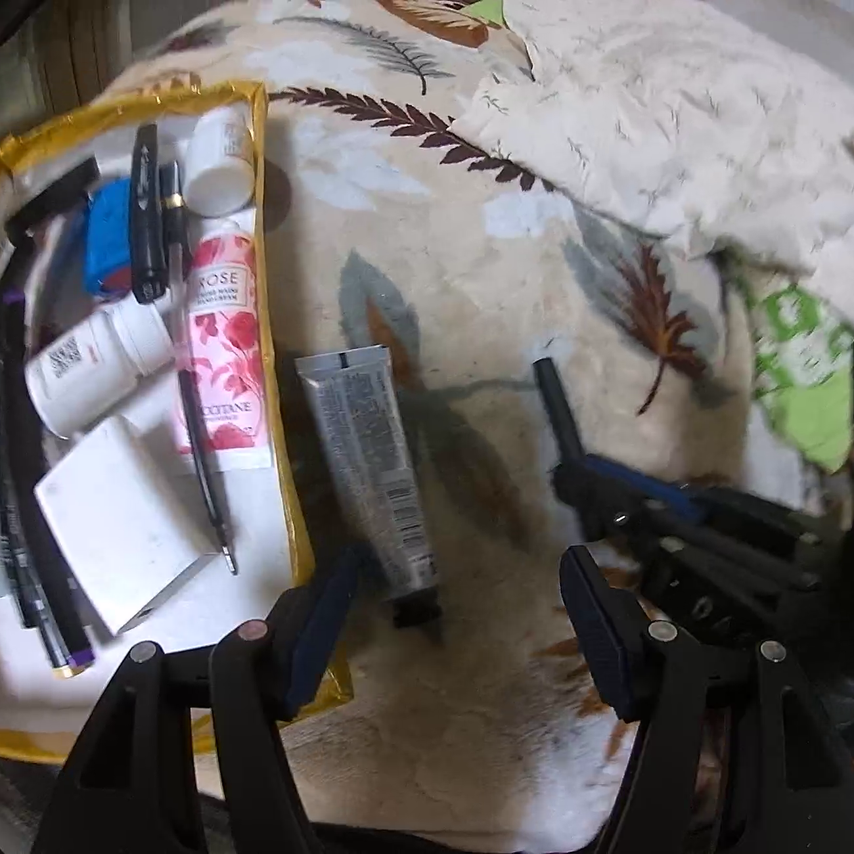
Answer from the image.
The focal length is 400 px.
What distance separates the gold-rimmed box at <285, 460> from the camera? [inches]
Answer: About 4.2 in from the camera.
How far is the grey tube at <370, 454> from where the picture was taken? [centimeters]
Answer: It's roughly 13.7 cm from the lens.
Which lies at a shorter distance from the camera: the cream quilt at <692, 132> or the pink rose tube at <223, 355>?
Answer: The closer one is the pink rose tube.
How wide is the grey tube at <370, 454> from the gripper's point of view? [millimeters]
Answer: About 27 mm across.
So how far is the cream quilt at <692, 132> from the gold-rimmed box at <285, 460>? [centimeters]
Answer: Approximately 33.7 cm.
